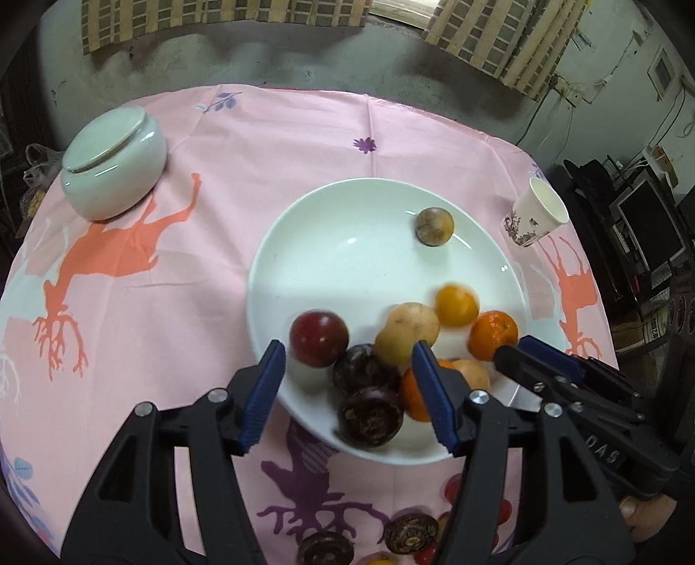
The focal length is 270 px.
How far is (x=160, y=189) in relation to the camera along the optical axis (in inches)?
8.99

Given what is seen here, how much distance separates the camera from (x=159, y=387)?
152 millimetres

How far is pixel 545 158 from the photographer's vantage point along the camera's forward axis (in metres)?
0.916

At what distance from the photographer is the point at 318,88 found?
72.3 centimetres

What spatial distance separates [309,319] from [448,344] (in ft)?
0.430

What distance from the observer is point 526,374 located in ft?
0.379

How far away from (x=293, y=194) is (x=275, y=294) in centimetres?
11.6

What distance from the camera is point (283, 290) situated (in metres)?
0.205

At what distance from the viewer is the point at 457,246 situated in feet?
0.902

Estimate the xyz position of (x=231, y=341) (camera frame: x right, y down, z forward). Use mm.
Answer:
(-88, 49, 185)

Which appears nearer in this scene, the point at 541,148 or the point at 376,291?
the point at 376,291

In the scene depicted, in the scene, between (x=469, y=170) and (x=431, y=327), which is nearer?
(x=431, y=327)

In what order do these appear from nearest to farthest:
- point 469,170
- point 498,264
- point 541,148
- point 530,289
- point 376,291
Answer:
point 376,291, point 498,264, point 530,289, point 469,170, point 541,148

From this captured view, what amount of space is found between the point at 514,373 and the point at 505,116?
1.082 metres

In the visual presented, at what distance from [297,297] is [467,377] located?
0.480ft

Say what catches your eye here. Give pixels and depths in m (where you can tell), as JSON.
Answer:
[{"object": "paper cup", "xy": [536, 213], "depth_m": 0.252}, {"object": "yellow-orange fruit", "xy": [456, 304], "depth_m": 0.214}, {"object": "lidded white ceramic jar", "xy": [113, 165]}, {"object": "white plate", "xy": [278, 243], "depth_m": 0.207}]

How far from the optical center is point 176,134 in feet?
0.862

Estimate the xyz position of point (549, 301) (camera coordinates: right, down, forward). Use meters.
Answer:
(0.268, 0.033, 0.279)
